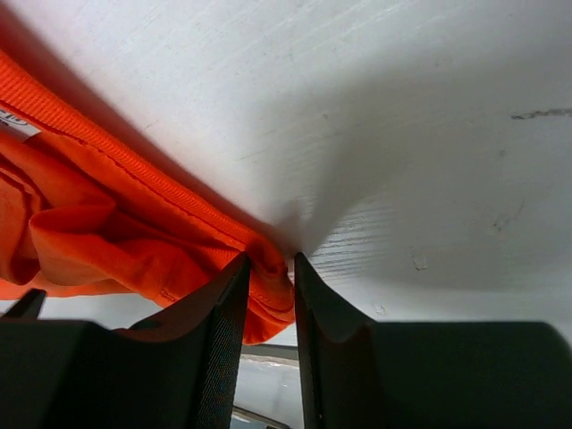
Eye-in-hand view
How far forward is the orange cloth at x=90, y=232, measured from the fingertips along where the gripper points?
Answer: 0.6 centimeters
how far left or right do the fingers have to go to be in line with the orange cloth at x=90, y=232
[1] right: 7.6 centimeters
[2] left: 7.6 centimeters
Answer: 2
